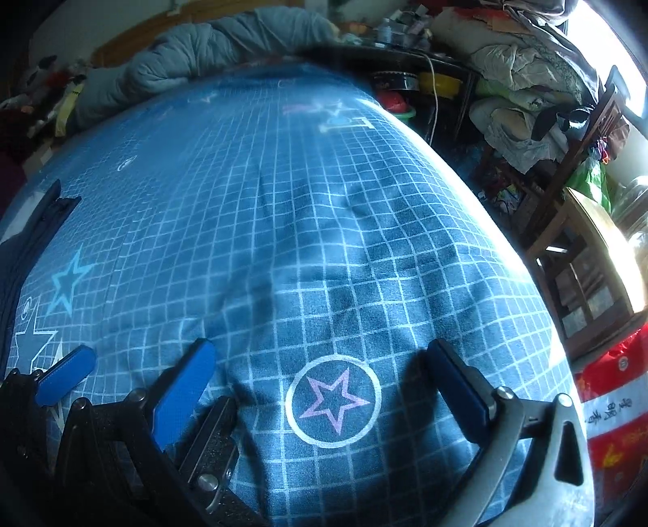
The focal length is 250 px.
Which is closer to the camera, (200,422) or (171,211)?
(200,422)

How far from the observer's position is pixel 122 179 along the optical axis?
0.714ft

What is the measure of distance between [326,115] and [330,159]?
115mm

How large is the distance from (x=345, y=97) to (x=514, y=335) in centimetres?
37.2

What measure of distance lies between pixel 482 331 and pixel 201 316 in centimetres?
14.5

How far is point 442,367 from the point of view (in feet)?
0.29

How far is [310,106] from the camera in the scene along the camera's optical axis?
292 mm

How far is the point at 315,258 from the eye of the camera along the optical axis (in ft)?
0.44

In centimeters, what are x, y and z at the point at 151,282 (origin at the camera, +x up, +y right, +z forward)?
(-0.4, -11.1, 13.6)

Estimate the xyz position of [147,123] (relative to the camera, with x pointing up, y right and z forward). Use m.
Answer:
(0.329, -0.378, 0.367)

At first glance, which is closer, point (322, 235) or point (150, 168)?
point (322, 235)

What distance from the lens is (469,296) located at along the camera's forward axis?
0.11 metres

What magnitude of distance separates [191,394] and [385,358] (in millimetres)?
84

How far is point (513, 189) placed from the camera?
862 millimetres

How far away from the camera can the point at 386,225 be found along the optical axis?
14.5 centimetres

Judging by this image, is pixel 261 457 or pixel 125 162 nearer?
pixel 261 457

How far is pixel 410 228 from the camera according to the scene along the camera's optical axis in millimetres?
141

